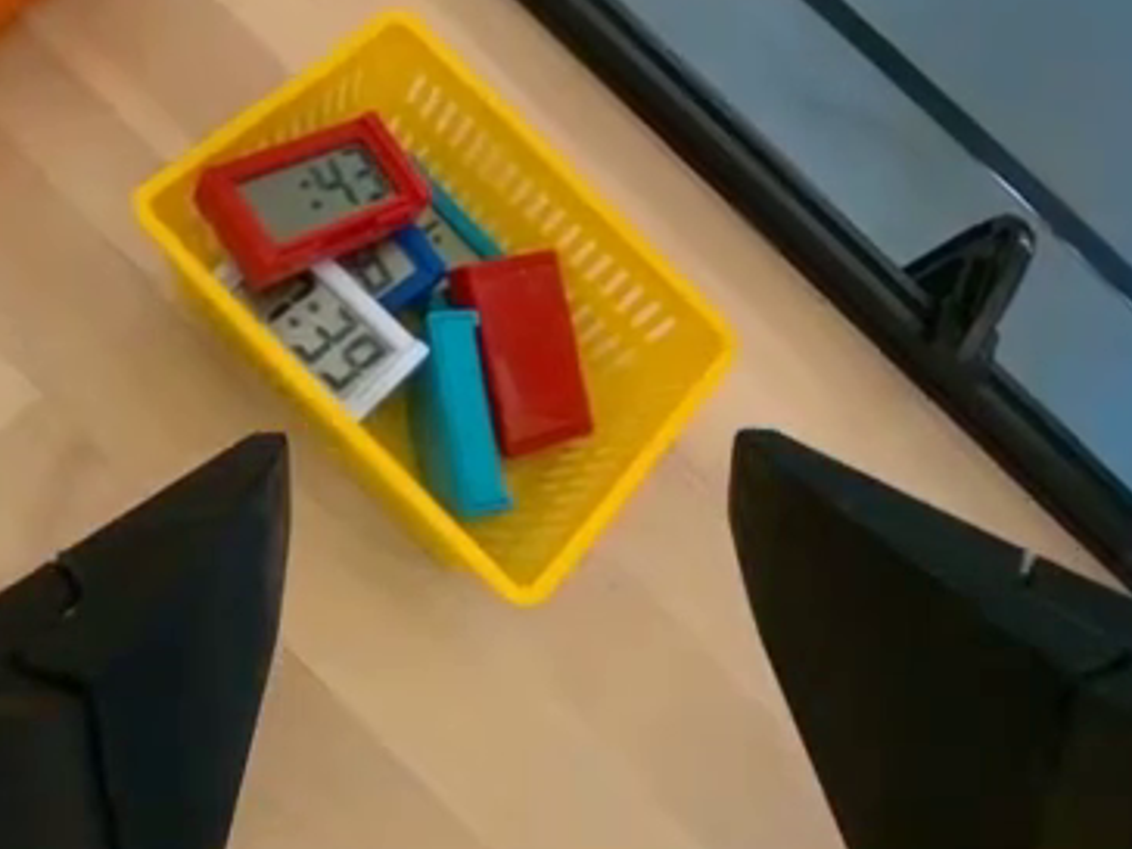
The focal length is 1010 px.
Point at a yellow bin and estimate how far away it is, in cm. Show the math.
Pixel: (564, 505)
Edge pixels: (253, 110), (634, 491)
Size in pixels = sqrt((634 - 253)**2 + (491 - 110)**2) = 539 px
Real size ~ 15.3 cm
Depth = focal length * real size / size in pixels = 1010 * 15.3 / 539 = 28.7 cm
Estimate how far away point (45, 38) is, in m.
0.344
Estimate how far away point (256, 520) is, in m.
0.089
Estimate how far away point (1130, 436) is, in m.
1.601
